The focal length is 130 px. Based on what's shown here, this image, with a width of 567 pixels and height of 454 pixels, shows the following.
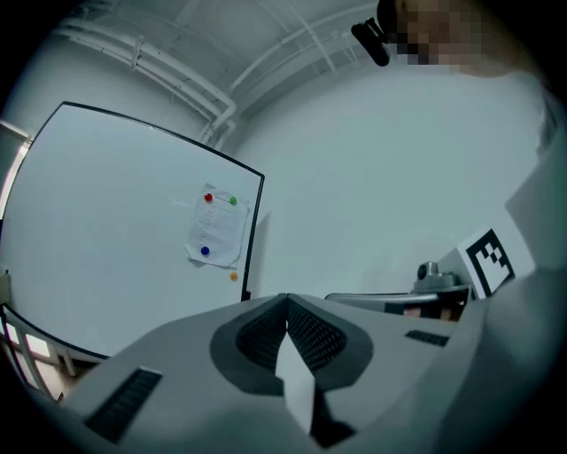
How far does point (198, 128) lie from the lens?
117.9 cm

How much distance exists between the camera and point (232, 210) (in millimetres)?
532

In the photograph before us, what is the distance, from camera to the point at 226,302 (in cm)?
45.5

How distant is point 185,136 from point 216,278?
0.591 m

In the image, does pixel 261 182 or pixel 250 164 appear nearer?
pixel 261 182

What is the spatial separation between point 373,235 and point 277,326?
0.511 m

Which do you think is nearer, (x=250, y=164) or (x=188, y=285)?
(x=188, y=285)

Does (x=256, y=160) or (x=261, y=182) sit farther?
(x=256, y=160)

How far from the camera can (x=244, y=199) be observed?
576mm

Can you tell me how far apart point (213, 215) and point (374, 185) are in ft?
2.224

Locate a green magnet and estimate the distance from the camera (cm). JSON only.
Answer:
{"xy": [234, 201], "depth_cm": 54.2}

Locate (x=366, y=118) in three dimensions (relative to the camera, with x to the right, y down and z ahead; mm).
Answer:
(507, -678, 613)

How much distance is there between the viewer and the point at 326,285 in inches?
20.05

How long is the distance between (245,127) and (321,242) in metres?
2.176

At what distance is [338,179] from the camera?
2.030 ft

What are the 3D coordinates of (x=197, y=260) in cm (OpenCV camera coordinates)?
(-30.6, 11.4, 41.4)

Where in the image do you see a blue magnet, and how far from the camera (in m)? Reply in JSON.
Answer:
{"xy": [205, 252], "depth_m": 0.433}

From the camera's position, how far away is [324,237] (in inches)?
22.79

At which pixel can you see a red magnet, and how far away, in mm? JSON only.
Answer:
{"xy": [208, 198], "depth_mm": 468}

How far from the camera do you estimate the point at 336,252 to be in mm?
529
